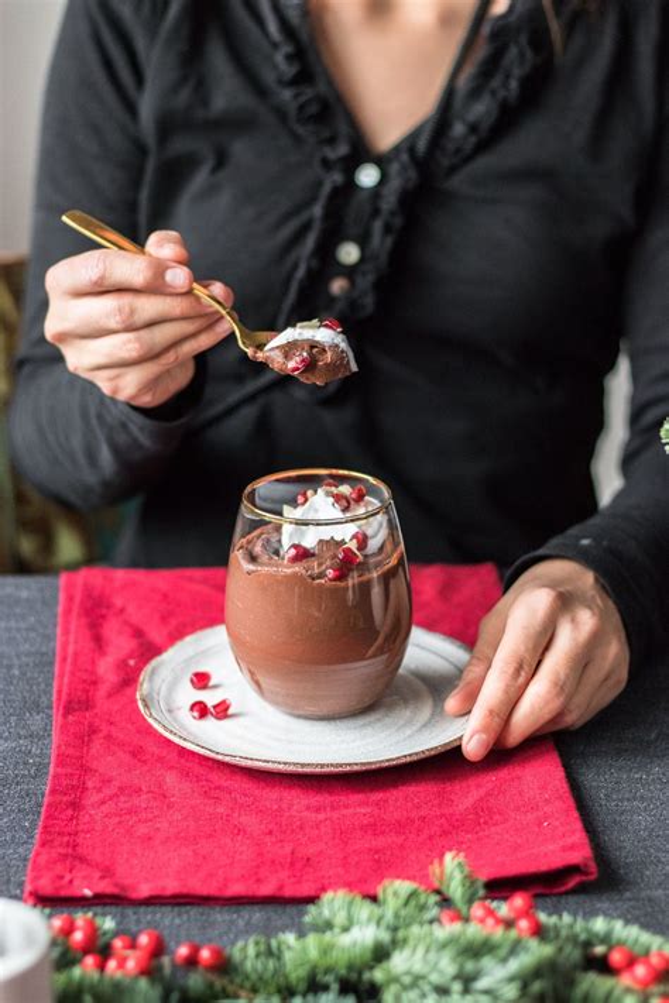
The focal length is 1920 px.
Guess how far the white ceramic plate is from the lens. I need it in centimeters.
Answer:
92.0 cm
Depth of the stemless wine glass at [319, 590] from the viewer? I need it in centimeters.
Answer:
91.5 cm
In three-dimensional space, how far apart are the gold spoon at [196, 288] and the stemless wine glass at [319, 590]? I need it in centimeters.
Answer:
18.4 cm
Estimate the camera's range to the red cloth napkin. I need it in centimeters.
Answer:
86.5 cm
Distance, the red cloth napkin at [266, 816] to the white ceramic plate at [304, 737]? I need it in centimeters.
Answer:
6.4 cm
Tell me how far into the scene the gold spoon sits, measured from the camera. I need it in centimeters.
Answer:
99.5 cm
